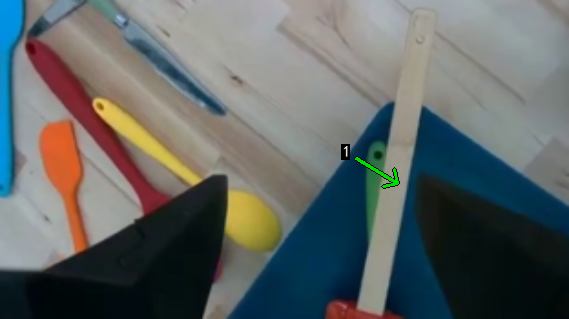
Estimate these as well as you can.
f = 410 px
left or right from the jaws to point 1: right
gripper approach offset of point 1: 0.13 metres
